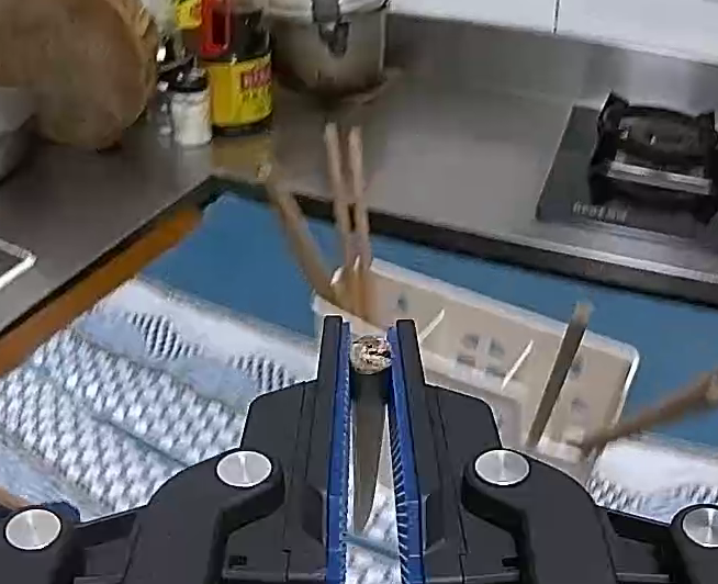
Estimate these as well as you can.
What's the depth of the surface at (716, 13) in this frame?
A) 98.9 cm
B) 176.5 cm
A
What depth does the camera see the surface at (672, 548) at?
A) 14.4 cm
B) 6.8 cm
B
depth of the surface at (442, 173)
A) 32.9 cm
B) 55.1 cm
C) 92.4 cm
C
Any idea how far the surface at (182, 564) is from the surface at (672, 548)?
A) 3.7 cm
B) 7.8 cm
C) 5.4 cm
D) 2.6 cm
C
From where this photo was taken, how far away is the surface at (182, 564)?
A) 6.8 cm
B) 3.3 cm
A
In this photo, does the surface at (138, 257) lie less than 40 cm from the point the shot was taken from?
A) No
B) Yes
A
